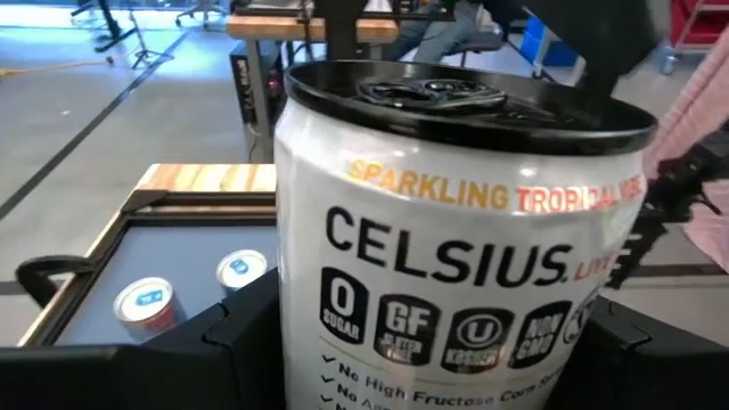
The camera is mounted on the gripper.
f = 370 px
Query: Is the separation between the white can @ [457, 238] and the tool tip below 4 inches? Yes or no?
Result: Yes.
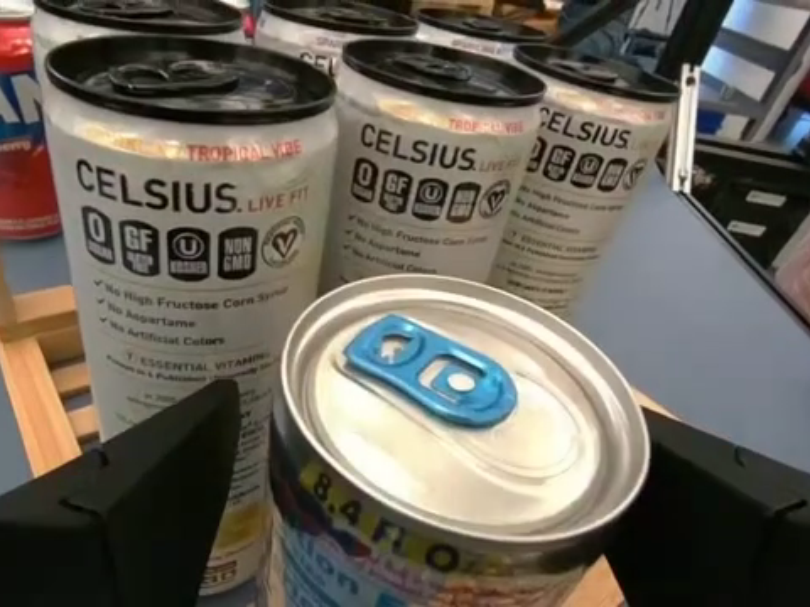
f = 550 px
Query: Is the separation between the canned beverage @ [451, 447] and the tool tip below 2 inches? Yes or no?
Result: Yes.
